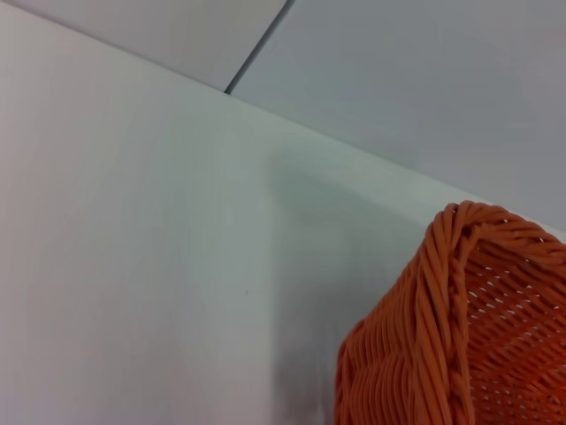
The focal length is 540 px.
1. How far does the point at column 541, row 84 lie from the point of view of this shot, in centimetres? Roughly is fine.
The depth is 35 centimetres.
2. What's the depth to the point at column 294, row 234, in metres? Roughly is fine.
Its depth is about 0.32 metres.
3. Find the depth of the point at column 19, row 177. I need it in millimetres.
Looks like 249 millimetres.
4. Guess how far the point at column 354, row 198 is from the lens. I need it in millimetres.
Its depth is about 370 millimetres.
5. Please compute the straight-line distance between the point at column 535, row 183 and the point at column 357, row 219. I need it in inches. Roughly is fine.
7 inches
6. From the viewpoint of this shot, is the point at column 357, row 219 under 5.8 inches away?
Nope.
